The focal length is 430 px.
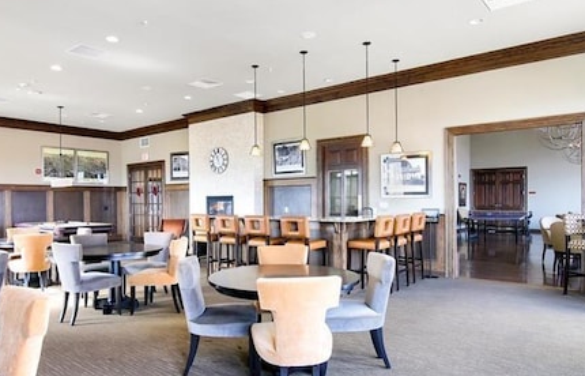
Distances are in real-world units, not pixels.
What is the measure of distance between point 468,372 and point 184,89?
7.13 meters

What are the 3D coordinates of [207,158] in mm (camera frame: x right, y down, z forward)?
(-2138, -727, 10504)

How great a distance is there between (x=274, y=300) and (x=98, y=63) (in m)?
5.81

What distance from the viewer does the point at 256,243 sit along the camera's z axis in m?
6.71

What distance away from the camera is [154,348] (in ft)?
12.9

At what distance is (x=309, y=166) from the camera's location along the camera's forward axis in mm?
9212

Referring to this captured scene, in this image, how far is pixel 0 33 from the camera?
5.30 meters

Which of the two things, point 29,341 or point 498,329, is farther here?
point 498,329

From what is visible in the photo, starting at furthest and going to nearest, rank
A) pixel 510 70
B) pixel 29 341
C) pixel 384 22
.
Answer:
1. pixel 510 70
2. pixel 384 22
3. pixel 29 341

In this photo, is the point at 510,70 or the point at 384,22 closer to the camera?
the point at 384,22

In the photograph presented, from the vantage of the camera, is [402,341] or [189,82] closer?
[402,341]

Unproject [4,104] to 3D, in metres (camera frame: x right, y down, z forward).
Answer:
(-6.49, -1.89, 9.24)

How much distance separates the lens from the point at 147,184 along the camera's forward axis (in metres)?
12.8

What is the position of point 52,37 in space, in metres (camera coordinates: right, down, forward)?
(-3.20, -2.00, 5.52)

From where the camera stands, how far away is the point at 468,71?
23.4ft

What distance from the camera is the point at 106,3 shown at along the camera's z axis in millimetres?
4617

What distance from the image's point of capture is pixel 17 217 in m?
10.8

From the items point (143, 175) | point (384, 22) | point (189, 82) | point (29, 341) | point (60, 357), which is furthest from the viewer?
point (143, 175)

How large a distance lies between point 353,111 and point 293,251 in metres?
5.10

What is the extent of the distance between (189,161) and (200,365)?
806 centimetres

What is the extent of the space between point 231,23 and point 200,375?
160 inches

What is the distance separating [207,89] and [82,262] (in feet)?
15.8

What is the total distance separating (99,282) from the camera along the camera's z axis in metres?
4.80
